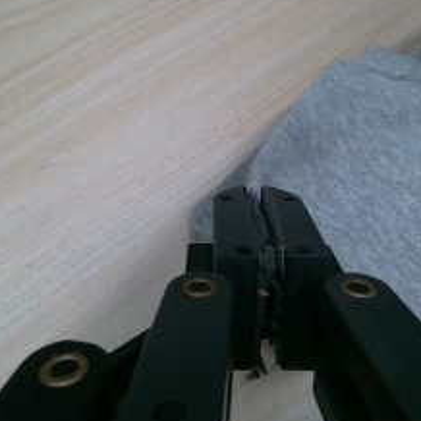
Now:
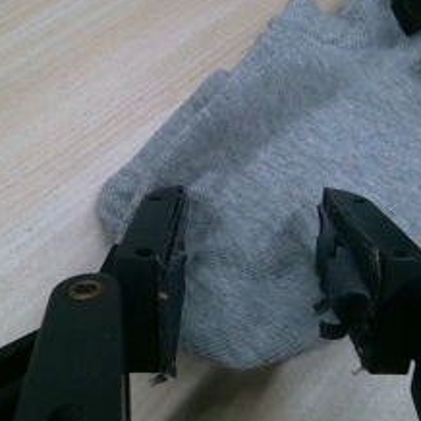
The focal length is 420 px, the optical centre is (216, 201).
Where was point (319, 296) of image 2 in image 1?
hidden
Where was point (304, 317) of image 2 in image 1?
hidden
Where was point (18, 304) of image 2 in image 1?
[119, 288]
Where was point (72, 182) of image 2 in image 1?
[160, 194]
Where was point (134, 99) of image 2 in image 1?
[210, 127]
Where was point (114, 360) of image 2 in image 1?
on the gripper
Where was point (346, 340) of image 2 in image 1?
hidden
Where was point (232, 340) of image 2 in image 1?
hidden
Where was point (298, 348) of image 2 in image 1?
hidden
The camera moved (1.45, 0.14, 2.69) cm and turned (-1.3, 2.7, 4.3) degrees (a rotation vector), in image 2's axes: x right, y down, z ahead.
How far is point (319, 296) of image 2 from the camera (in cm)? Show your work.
In image 1: hidden, so can't triangulate
Estimated depth: about 9.7 cm
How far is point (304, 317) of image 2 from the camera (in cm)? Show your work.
In image 1: hidden, so can't triangulate
Estimated depth: about 9.4 cm
